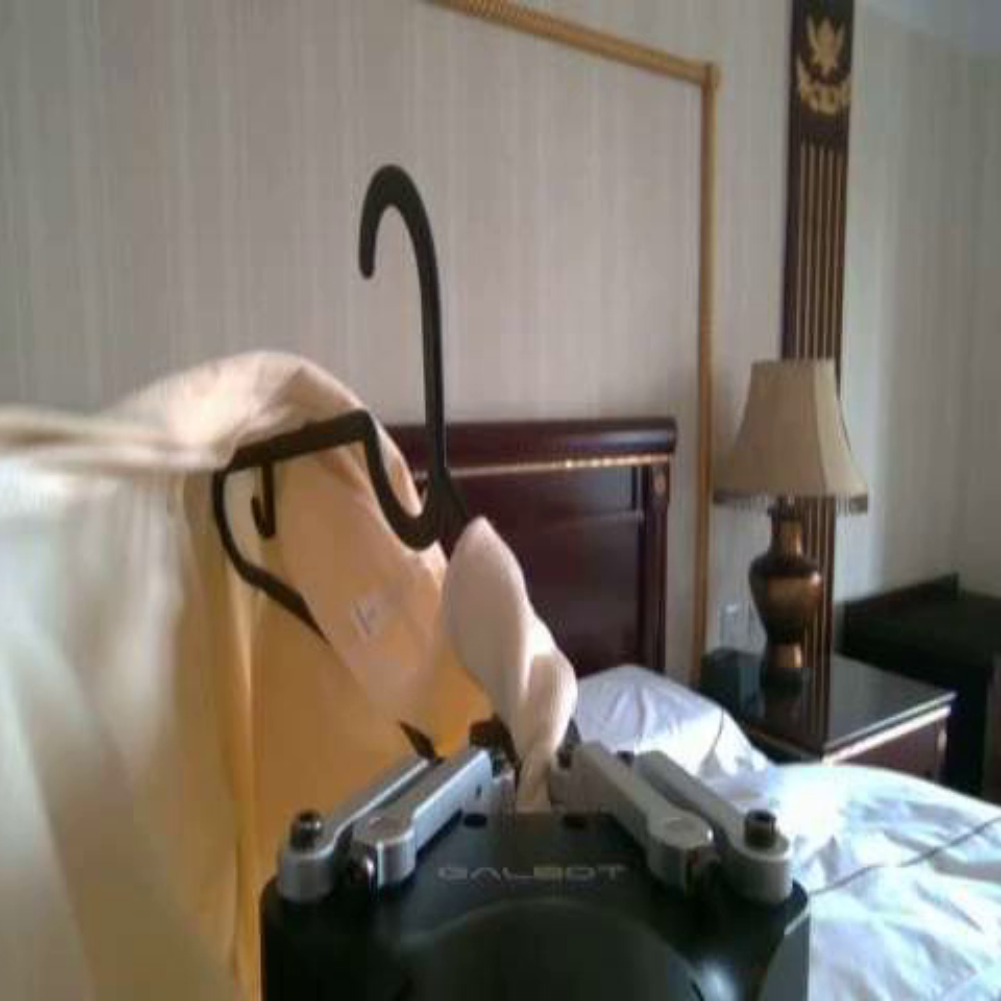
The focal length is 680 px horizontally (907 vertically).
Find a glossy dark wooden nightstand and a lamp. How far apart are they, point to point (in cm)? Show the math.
Glossy dark wooden nightstand: pixel (881, 718), depth ~ 182.3 cm
Lamp: pixel (789, 457), depth ~ 190.4 cm
Offset across the image ~ 57.3 cm
Depth offset = 190.4 - 182.3 = 8.1 cm
Total distance = sqrt(offset across the image**2 + depth offset**2) = sqrt(57.3**2 + 8.1**2) = 57.9 cm
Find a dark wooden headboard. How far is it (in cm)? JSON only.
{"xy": [576, 491], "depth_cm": 187.1}
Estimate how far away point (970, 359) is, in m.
2.846
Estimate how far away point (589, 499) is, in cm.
189.4
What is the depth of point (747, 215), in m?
2.199
